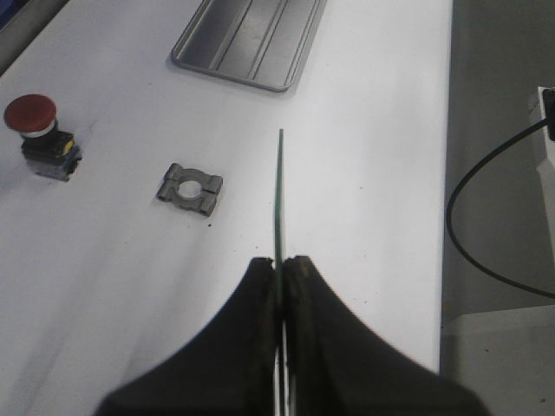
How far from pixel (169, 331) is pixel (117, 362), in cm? Somewhere around 4.2cm.
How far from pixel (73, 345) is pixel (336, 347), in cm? Somewhere around 31.4cm.
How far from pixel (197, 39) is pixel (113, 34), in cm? Somewhere around 10.0cm.
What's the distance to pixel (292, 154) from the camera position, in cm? Maybe 44.2cm.
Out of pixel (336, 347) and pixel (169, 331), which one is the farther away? Pixel (169, 331) lies farther out.
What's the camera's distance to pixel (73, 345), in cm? Around 32.5cm.
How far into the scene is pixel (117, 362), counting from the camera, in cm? 32.1cm, roughly.
